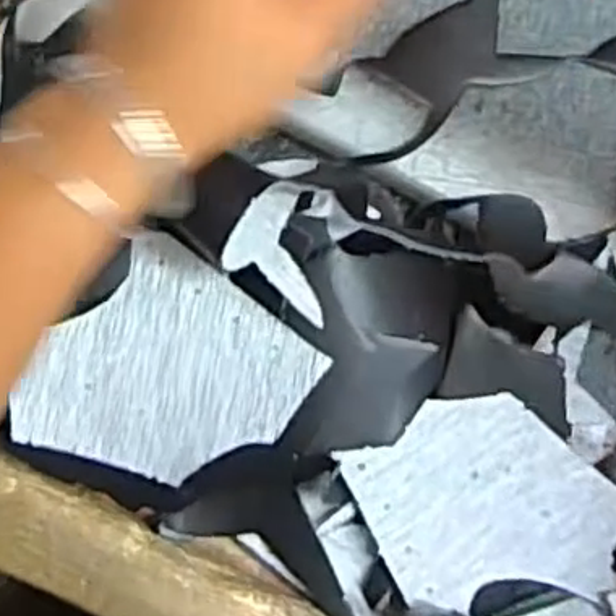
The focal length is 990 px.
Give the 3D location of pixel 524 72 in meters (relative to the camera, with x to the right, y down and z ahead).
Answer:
(0.098, -0.109, 0.475)

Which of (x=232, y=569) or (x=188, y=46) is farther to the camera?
(x=232, y=569)

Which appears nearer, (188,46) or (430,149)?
(188,46)

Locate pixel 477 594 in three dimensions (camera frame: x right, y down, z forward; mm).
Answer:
(75, 130, 463)

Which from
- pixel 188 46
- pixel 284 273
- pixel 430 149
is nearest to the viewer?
pixel 188 46

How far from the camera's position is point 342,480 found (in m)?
0.457

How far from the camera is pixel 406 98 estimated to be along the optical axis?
46.4 cm

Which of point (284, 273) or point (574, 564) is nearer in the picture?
point (284, 273)

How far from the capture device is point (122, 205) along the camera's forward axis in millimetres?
329

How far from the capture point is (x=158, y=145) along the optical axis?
32.2cm

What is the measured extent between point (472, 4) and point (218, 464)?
24.3cm

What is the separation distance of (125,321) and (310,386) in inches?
3.39

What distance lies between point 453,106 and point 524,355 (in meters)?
0.119

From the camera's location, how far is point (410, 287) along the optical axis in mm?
461

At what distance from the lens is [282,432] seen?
1.403ft

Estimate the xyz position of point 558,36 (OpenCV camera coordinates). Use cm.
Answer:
(11.4, -12.5, 47.6)

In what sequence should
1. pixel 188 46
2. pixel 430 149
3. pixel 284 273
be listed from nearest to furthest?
pixel 188 46, pixel 284 273, pixel 430 149

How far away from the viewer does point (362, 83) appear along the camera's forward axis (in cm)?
45.9

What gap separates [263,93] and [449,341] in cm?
18.1

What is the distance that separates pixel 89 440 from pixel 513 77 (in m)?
0.256

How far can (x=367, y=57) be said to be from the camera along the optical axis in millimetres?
466

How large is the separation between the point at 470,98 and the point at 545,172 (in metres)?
0.048

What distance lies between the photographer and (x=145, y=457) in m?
0.433
